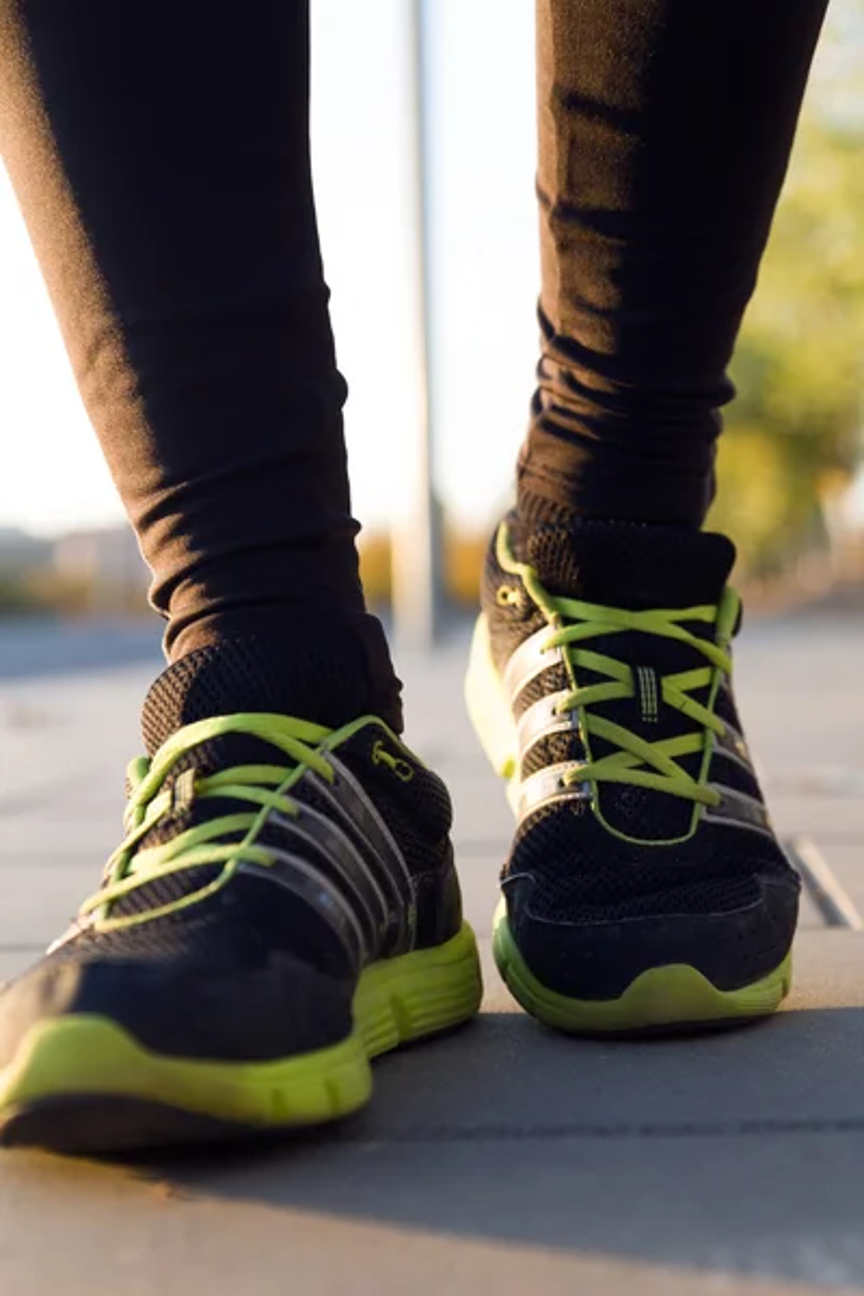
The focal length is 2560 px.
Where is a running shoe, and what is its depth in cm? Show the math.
Position in the image: (627, 783)
Edges: (584, 523), (666, 1029)
Size in the image = √((666 − 584)² + (1029 − 523)²) = 513 px
Real size ≈ 17.9 cm
Distance from the camera = focal length × real size / size in the image = 2560 × 17.9 / 513 = 89.3 cm
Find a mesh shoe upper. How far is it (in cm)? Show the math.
Position in the image: (627, 817)
Edges: (592, 523), (657, 916)
Size in the image = √((657 − 592)² + (916 − 523)²) = 398 px
Real size ≈ 13.9 cm
Distance from the camera = focal length × real size / size in the image = 2560 × 13.9 / 398 = 89.4 cm
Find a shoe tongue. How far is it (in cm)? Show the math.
Position in the image: (260, 683)
Edges: (145, 700), (366, 670)
Size in the image = √((366 − 145)² + (700 − 670)²) = 223 px
Real size ≈ 7.2 cm
Distance from the camera = focal length × real size / size in the image = 2560 × 7.2 / 223 = 82.7 cm
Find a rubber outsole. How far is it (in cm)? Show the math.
Position in the image: (640, 996)
Edges: (504, 981), (776, 1007)
Size in the image = √((776 − 504)² + (1007 − 981)²) = 273 px
Real size ≈ 9.1 cm
Distance from the camera = focal length × real size / size in the image = 2560 × 9.1 / 273 = 85.3 cm
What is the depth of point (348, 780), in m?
0.84
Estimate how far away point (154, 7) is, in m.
0.80
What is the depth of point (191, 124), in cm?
81.3
